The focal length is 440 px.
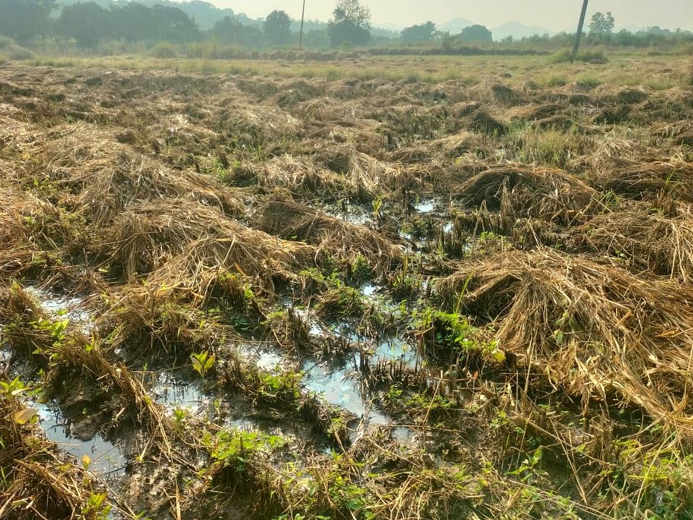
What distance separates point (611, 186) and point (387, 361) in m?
3.98

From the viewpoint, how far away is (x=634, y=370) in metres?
2.56

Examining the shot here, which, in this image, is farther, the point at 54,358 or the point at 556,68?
the point at 556,68

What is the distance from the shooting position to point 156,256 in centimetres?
381

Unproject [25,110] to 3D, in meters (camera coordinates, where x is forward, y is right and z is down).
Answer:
(8.75, -6.35, -2.95)

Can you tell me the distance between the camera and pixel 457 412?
2.46 meters

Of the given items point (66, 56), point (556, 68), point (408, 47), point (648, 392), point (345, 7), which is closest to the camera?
point (648, 392)

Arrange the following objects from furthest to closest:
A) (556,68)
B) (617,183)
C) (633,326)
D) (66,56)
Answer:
(66,56) → (556,68) → (617,183) → (633,326)

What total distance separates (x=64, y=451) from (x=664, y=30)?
7627 centimetres

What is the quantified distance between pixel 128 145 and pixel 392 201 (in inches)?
170

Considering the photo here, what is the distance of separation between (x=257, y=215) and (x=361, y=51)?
33.7 metres

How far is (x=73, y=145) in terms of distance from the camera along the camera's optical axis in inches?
251

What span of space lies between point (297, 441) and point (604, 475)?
1477 mm

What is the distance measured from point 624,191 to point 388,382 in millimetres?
4072

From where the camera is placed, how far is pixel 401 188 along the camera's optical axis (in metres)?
5.62

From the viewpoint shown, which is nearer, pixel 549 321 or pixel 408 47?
pixel 549 321

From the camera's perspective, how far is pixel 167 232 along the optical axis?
4053 millimetres

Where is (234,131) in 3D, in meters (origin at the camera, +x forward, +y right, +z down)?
(8.51, -2.16, -2.49)

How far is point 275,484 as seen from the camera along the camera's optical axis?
1978 mm

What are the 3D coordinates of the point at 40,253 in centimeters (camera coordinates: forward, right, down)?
(386, -267, -6)

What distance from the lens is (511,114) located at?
9352 millimetres

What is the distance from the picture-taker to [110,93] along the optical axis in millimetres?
12464

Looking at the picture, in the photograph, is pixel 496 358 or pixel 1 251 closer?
pixel 496 358
